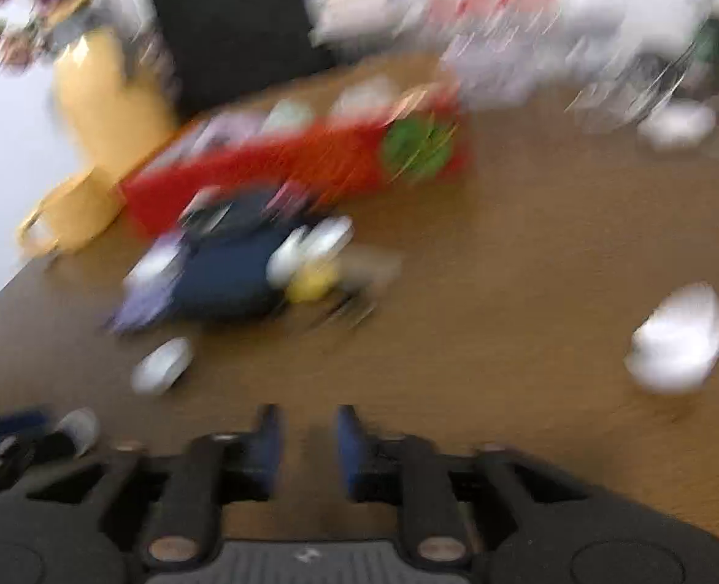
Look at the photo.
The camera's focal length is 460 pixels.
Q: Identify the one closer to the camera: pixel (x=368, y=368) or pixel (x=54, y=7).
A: Pixel (x=368, y=368)
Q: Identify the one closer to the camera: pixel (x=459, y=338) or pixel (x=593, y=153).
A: Pixel (x=459, y=338)
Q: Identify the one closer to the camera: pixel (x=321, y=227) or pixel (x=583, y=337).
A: Pixel (x=583, y=337)
